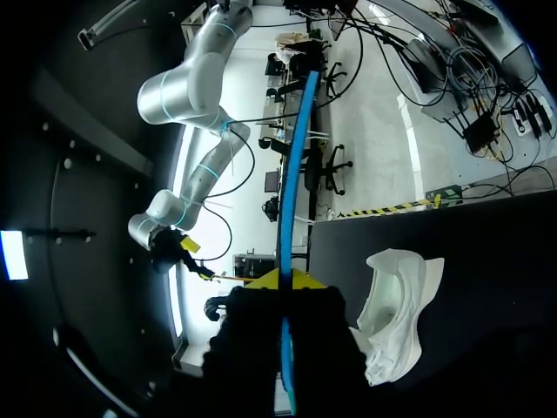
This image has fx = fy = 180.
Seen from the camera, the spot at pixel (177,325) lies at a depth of 2.80 metres.
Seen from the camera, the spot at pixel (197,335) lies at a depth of 3.00 metres.
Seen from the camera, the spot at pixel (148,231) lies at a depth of 0.41 metres.
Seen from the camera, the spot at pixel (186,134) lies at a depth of 2.91 metres.
